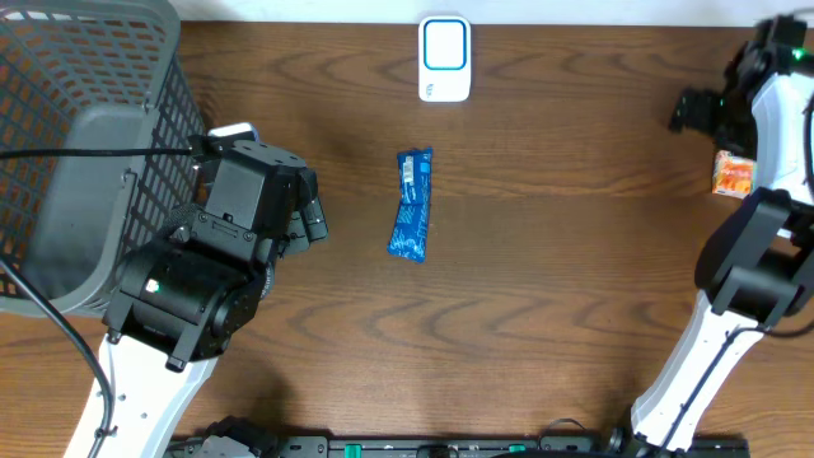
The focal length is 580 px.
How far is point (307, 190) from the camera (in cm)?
57.3
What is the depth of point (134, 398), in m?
0.374
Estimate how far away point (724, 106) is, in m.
0.770
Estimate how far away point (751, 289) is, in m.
0.564
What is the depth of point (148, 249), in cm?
39.2
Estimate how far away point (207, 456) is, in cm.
63.0
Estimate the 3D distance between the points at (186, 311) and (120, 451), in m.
0.098
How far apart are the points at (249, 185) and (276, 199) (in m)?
0.030
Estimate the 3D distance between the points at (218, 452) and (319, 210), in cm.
30.0
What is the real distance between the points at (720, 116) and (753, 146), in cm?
7.4
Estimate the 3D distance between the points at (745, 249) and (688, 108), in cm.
36.3
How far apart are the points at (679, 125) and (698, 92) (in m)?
0.054
